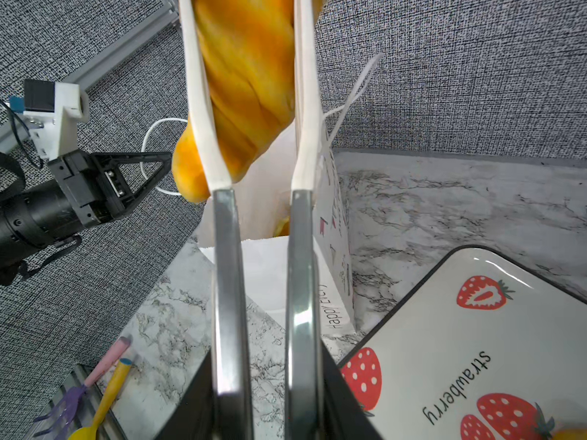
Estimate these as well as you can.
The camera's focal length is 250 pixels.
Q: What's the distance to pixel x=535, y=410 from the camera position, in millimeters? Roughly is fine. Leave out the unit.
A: 306
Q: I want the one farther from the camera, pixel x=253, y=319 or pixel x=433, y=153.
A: pixel x=433, y=153
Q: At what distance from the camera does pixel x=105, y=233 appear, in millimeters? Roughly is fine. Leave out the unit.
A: 546
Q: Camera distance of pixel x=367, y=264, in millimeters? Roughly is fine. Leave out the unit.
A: 462
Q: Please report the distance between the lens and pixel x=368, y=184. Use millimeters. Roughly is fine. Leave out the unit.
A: 566
